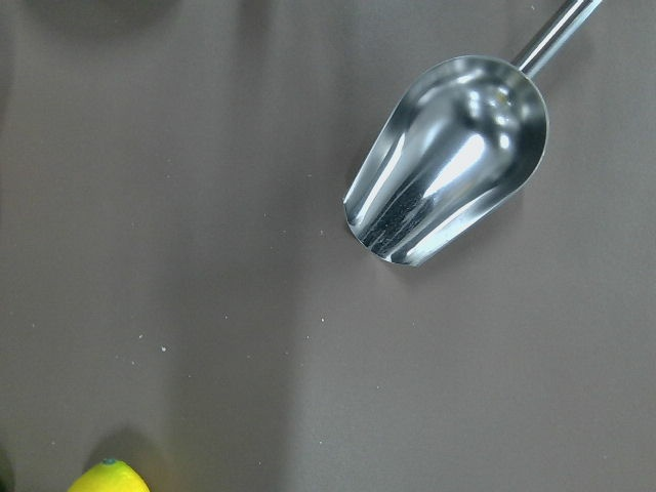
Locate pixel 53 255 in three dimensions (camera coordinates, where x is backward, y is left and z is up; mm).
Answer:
(-352, 205, -8)

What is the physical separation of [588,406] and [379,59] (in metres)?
0.286

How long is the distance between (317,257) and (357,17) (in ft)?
0.585

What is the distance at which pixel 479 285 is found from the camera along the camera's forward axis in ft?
1.098

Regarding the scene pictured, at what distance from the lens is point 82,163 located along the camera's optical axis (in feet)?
1.160

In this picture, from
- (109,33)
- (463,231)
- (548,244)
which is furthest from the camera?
(109,33)

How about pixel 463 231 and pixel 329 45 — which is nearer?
pixel 463 231

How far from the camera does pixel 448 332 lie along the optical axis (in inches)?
13.17

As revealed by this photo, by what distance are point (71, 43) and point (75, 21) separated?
0.058 ft

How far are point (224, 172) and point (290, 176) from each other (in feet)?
0.159

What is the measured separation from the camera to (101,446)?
1.129 feet

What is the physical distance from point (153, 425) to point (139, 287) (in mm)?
101

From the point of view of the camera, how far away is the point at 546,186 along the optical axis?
13.18 inches

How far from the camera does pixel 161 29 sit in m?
0.355

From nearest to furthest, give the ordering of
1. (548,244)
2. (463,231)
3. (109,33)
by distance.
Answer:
(463,231) → (548,244) → (109,33)

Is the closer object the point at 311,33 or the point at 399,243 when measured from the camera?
the point at 399,243

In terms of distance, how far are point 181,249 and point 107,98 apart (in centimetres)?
12.8

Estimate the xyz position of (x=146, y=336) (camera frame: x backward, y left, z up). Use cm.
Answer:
(-34.6, 13.4, -6.7)

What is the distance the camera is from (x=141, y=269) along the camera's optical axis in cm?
34.8

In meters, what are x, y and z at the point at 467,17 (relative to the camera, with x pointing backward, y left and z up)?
(-0.344, -0.101, 0.164)

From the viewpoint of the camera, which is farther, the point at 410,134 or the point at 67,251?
the point at 67,251

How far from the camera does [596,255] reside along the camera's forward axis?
1.086 ft

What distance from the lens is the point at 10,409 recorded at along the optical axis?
1.144 feet
